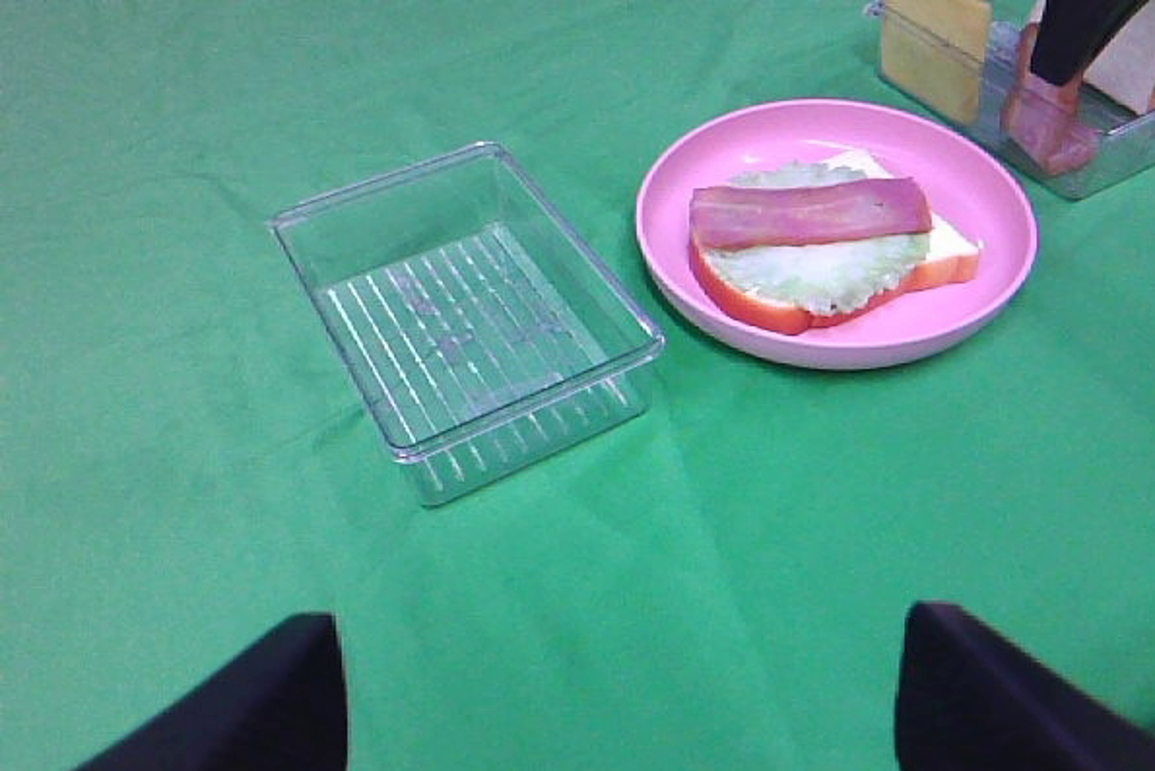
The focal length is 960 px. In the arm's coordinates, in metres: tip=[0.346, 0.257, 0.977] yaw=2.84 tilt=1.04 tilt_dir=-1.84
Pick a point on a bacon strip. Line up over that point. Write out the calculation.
Bacon strip: at (730, 218)
Going straight down, the gripper lands: below the image
Gap right in the image ≈ 0.056 m
Gap up in the image ≈ 0.356 m
Image right, in the arm's axes = (cos(yaw), sin(yaw)) = (cos(2.84), sin(2.84)) = (-0.955, 0.297)
Image up, in the arm's axes = (-sin(yaw), cos(yaw)) = (-0.297, -0.955)
Move = gap right × image right + gap up × image up = 0.056 × (-0.955, 0.297) + 0.356 × (-0.297, -0.955) = (-0.159, -0.323) m
Target = tip + move = (0.346, 0.257) + (-0.159, -0.323) = (0.187, -0.066) m
Length of the move = √((-0.159)² + (-0.323)²) = 0.360 m
Lined up already (within 0.02 m)? 0.360 ≥ 0.02, so no
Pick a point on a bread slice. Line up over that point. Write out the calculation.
Bread slice: at (952, 261)
Going straight down, the gripper lands: below the image
Gap right in the image ≈ 0.171 m
Gap up in the image ≈ 0.332 m
Image right, in the arm's axes = (cos(yaw), sin(yaw)) = (cos(2.84), sin(2.84)) = (-0.955, 0.297)
Image up, in the arm's axes = (-sin(yaw), cos(yaw)) = (-0.297, -0.955)
Move = gap right × image right + gap up × image up = 0.171 × (-0.955, 0.297) + 0.332 × (-0.297, -0.955) = (-0.262, -0.266) m
Target = tip + move = (0.346, 0.257) + (-0.262, -0.266) = (0.084, -0.009) m
Length of the move = √((-0.262)² + (-0.266)²) = 0.373 m
Lined up already (within 0.02 m)? 0.373 ≥ 0.02, so no
